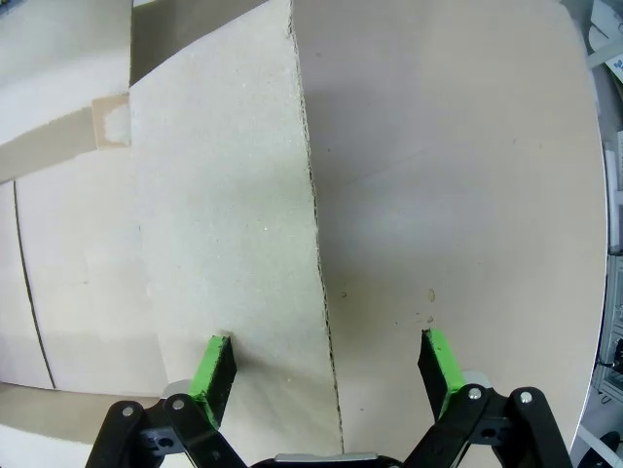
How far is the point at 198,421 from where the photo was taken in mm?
99

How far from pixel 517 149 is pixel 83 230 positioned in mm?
416

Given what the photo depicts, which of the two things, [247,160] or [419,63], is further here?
[419,63]

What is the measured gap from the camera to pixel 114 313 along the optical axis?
29.6cm

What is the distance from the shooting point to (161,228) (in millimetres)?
171

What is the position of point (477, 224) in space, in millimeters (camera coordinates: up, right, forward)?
(15, 145, 285)

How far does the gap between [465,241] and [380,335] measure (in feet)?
0.365

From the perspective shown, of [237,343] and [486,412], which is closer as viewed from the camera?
[486,412]

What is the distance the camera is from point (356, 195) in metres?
0.285

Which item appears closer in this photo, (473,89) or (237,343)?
(237,343)

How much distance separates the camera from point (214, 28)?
27.5 cm

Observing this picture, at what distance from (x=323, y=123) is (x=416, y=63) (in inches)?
3.99

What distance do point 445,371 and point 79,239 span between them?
329 mm

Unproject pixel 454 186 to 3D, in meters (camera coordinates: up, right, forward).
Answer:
(0.048, 0.122, 0.283)

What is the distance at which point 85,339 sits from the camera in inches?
11.78

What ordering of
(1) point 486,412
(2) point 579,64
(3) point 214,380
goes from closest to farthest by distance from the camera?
(1) point 486,412 < (3) point 214,380 < (2) point 579,64

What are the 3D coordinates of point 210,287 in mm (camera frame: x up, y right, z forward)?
(-21, -47, 158)

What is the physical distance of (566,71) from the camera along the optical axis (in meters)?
0.269

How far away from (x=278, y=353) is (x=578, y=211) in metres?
0.324

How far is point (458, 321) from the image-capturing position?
0.293 metres

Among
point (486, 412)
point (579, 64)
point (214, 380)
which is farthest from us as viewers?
point (579, 64)

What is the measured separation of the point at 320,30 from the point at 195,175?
20.7 centimetres

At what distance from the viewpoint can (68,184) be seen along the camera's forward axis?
286 millimetres
